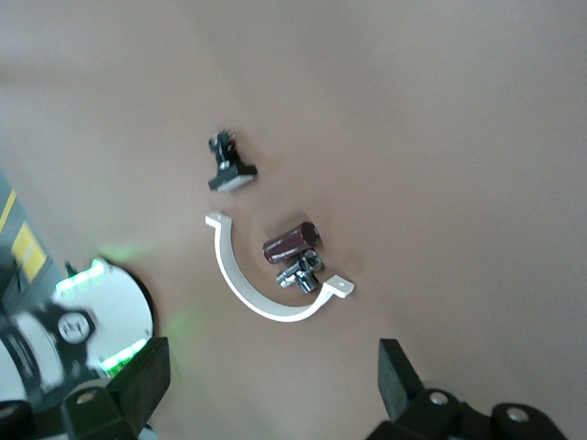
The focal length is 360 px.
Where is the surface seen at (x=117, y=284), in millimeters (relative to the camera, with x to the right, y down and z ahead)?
(-298, 101, 590)

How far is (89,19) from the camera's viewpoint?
48.1 centimetres

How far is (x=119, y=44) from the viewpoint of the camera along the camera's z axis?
18.31 inches

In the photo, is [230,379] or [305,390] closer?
[305,390]

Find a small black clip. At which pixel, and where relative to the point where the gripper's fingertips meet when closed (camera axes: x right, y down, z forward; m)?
(229,170), offset (-0.063, -0.122, 0.228)

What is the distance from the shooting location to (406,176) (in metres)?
0.325

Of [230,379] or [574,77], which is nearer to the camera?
[574,77]

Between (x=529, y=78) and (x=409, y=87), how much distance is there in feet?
0.286

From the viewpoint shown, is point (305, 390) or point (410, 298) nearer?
point (410, 298)

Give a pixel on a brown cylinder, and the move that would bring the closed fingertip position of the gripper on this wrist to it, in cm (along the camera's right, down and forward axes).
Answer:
[292, 244], offset (0.6, -4.1, 21.6)

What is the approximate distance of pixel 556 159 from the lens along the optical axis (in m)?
0.265

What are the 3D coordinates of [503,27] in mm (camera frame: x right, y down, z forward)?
(153, -145, 259)

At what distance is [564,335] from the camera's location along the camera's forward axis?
0.295 metres

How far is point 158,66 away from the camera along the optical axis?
442 millimetres

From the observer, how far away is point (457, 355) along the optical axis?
348 mm

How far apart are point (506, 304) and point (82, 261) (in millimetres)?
704

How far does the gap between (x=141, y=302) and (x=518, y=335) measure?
0.530 meters

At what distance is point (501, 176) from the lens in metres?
0.286

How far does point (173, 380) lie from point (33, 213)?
0.455 metres
